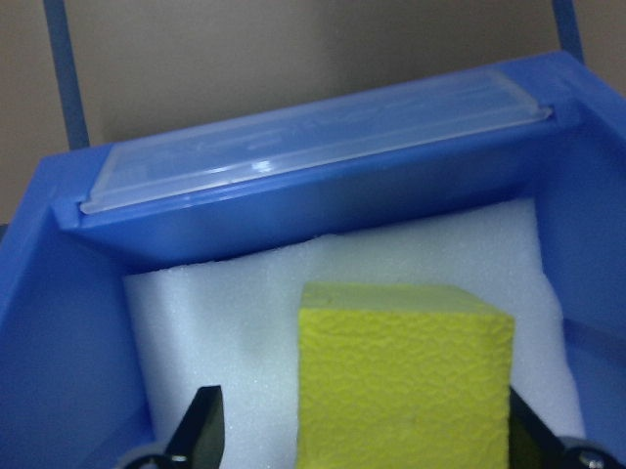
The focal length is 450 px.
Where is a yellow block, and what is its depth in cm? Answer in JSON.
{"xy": [405, 377], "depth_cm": 12.3}
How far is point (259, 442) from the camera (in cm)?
18.7
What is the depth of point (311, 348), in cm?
12.4
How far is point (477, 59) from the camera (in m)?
0.217
